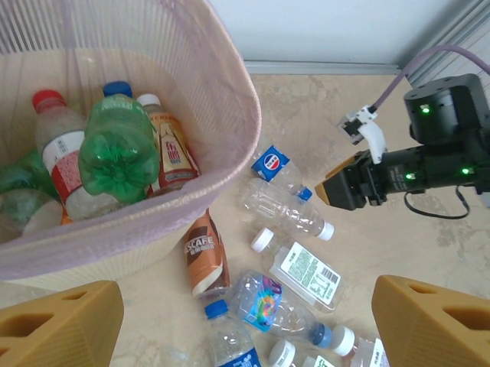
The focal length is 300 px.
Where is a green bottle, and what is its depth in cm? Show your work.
Pixel: (118, 156)
Edges: (85, 139), (158, 157)
Size in the image = sqrt((158 - 85)**2 + (157 - 139)**2) = 75 px
Physical size ~ 5.5 cm
Distance from the camera = focal length * physical size / size in the image = 300 * 5.5 / 75 = 22.0 cm
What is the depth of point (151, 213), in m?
0.161
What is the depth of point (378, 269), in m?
0.548
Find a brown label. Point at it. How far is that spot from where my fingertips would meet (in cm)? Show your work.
Where the fingertips would meet: pixel (244, 290), depth ~ 9.4 cm
Brown label: pixel (208, 271), depth ~ 39.3 cm
Ahead = object depth - fingertip depth = 39.3 - 9.4 = 29.9 cm
Right of the fingertips ~ -4.5 cm
Down from the fingertips ~ 8.5 cm
Distance = sqrt(ahead**2 + right**2 + down**2) = sqrt(29.9**2 + (-4.5)**2 + 8.5**2) = 31.4 cm
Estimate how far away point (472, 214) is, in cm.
69.3
